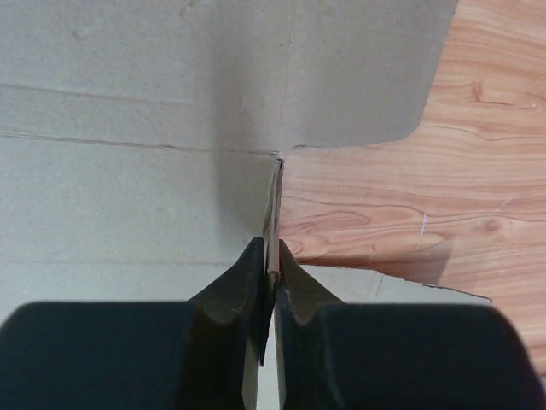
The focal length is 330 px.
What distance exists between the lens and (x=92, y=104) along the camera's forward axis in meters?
0.124

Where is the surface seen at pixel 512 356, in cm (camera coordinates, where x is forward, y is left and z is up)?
(3.1, -2.3, -1.4)

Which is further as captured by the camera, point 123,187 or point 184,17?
point 123,187

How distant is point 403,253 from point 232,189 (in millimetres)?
107

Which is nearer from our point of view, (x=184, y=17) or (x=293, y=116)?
(x=184, y=17)

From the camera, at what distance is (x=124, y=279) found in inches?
6.30

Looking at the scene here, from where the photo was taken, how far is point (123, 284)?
161mm

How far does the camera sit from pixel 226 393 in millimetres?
59

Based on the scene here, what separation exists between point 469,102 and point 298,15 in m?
0.092

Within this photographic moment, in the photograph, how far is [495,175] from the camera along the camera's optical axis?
0.177 metres

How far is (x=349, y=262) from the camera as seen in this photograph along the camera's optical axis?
18.4 cm

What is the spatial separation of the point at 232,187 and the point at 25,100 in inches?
3.29

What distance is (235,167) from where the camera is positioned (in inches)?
5.68

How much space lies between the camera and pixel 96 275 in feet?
0.513

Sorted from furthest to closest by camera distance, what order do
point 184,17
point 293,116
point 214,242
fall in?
point 214,242 → point 293,116 → point 184,17

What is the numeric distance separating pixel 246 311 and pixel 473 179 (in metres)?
0.157

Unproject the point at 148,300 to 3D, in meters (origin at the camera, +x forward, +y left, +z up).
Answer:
(0.173, 0.064, -0.051)

